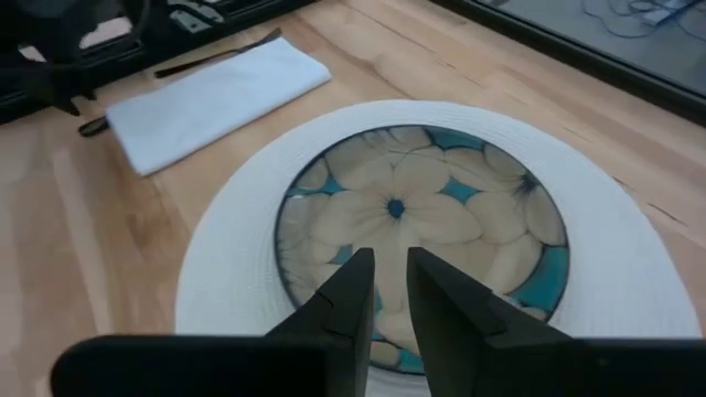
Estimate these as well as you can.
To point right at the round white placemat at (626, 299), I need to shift 18.0 cm right and 9.6 cm down.
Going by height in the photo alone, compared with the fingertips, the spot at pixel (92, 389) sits lower.
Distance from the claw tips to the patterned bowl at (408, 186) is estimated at 20.8 cm.
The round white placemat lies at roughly 24.9 cm from the camera.
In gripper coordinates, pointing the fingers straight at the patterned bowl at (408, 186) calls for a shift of 3.5 cm right and 4.2 cm down.
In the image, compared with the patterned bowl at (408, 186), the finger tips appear lower.
